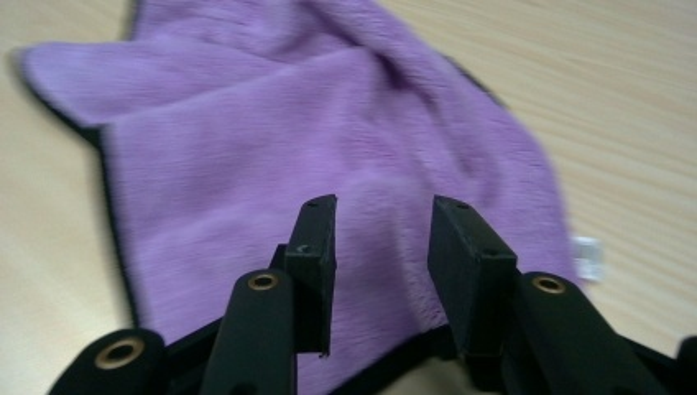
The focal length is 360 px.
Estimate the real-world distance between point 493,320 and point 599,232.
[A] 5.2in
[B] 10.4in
[A] 5.2in
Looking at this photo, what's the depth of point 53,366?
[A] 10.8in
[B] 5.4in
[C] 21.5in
[B] 5.4in
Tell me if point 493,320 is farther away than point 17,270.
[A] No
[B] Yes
[A] No
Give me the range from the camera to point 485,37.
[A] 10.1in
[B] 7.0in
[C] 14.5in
[A] 10.1in
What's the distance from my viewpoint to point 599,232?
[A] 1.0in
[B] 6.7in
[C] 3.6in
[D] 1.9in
[B] 6.7in
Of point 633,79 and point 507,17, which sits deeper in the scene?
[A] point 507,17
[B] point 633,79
[A] point 507,17
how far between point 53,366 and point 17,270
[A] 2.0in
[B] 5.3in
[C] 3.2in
[A] 2.0in
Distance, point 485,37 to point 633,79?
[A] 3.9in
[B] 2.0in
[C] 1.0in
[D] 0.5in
[A] 3.9in
